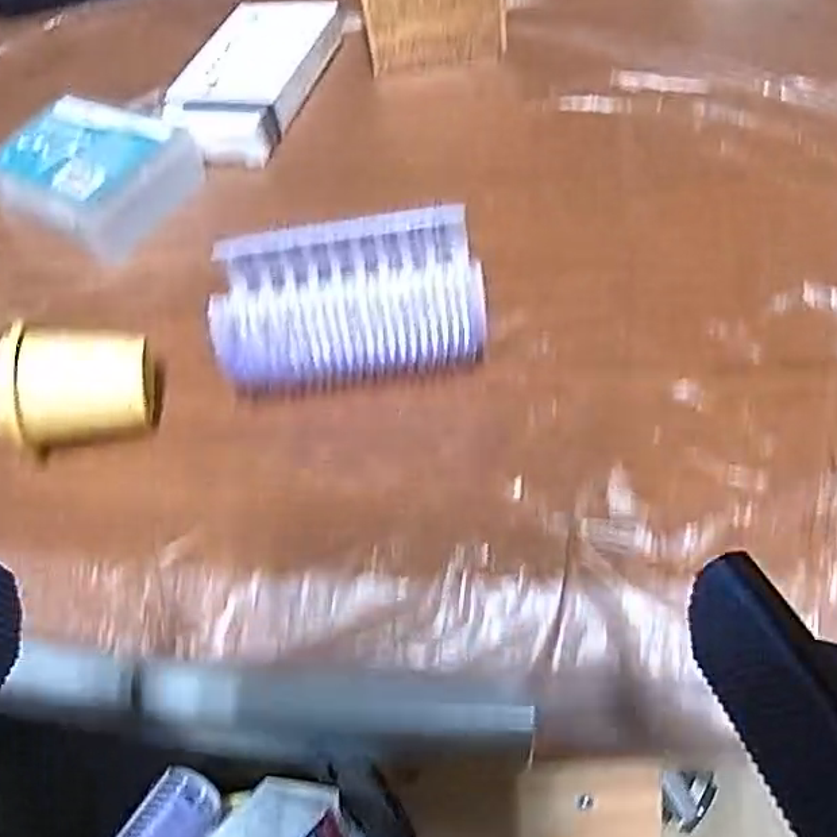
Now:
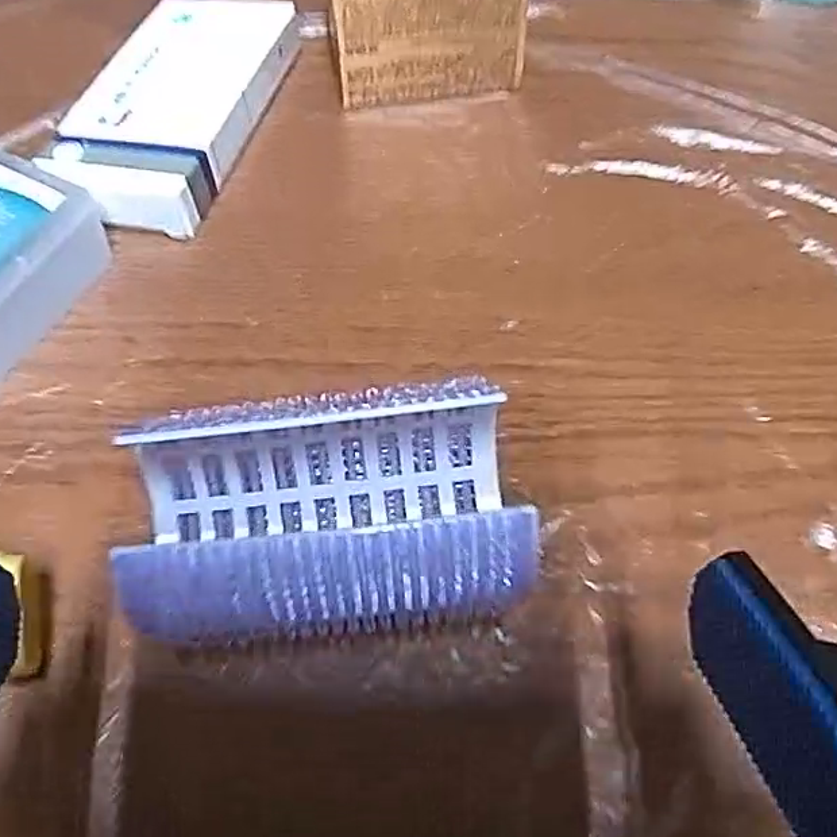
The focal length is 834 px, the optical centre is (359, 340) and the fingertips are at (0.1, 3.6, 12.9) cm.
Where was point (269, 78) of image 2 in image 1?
[319, 56]
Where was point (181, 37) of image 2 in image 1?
[252, 30]
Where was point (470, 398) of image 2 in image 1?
[448, 219]
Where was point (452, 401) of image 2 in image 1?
[436, 222]
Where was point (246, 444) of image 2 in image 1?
[298, 258]
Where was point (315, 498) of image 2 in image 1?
[344, 289]
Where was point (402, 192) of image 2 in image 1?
[419, 128]
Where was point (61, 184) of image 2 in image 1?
[169, 126]
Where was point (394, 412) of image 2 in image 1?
[396, 230]
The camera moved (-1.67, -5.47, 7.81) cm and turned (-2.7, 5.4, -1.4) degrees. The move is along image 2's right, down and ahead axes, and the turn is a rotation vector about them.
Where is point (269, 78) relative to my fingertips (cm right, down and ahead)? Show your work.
Same point in image 1: (319, 56)
Lens distortion: too large to triangulate
Depth ≈ 24.9 cm
Right of the camera ≈ -2.8 cm
Down from the camera ≈ -8.1 cm
From the fingertips = (right, down, depth) - fingertips = (-2.8, -8.1, 24.9) - (0.1, 3.6, 12.9) = (-2.9, -11.7, 12.0) cm
Between the fingers? no
